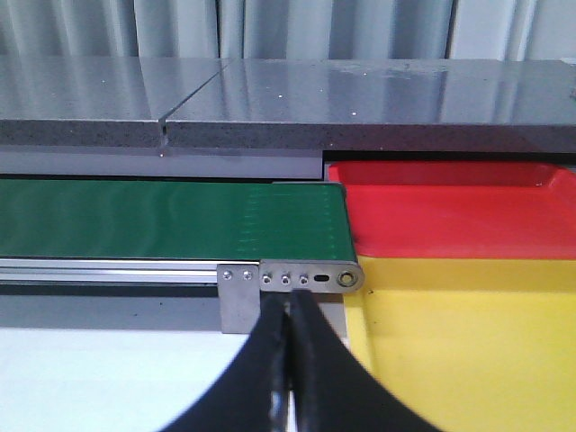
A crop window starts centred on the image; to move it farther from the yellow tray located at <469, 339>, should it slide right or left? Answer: Left.
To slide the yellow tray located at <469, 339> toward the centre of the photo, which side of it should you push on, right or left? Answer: Right.
